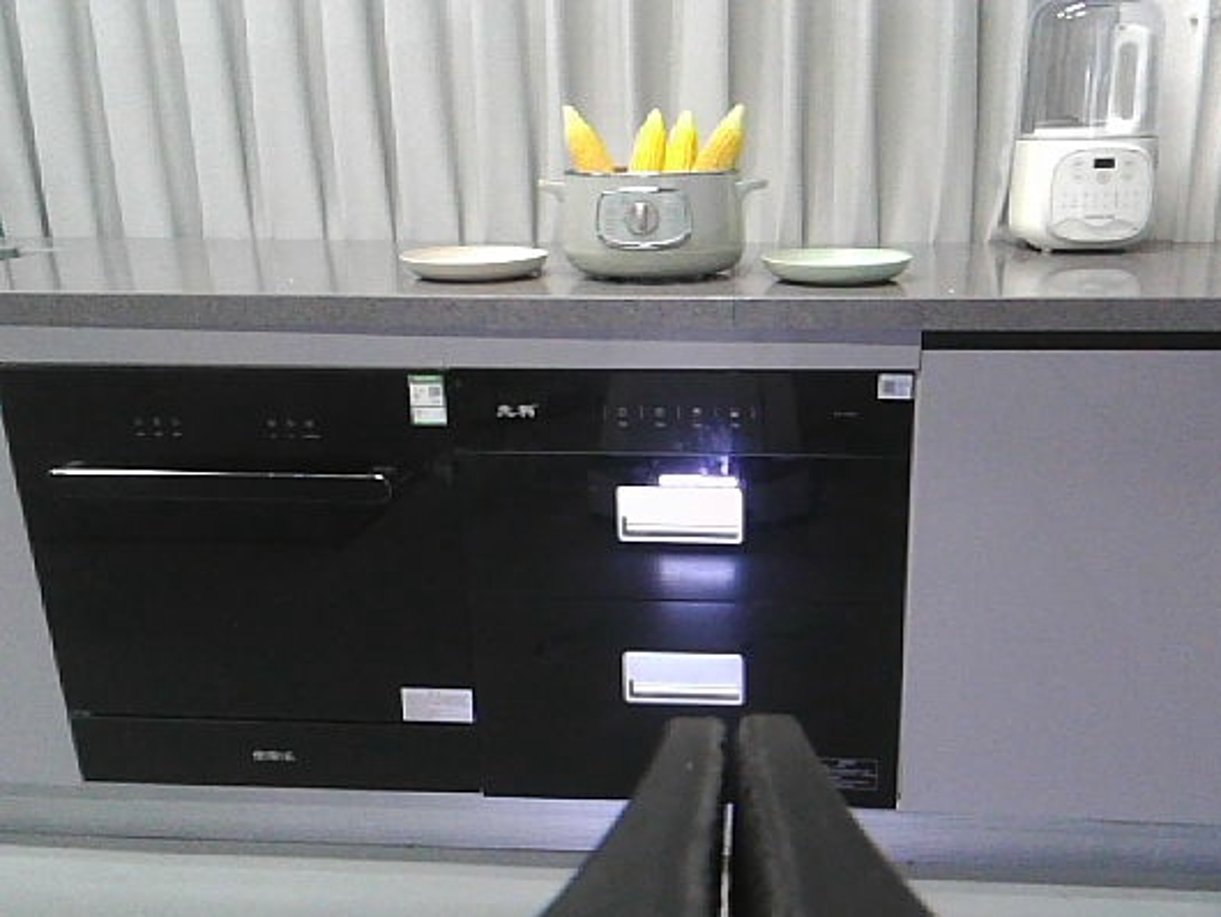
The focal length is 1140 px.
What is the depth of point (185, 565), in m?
1.536
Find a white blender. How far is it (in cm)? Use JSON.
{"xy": [1086, 139], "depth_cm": 167.9}
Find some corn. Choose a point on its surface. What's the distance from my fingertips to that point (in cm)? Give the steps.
Where the fingertips would meet: pixel (738, 798), depth ≈ 12.0 cm
Corn: pixel (722, 150), depth ≈ 149.1 cm
Forward = object depth − fingertip depth = 149.1 − 12.0 = 137.1 cm
Right of the fingertips ≈ -2.0 cm
Down from the fingertips ≈ -50.7 cm
Total distance = √(forward² + right² + down²) = √(137.1² + (-2.0)² + (-50.7)²) = 146.2 cm
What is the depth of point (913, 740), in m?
1.556
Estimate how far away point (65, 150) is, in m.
2.009
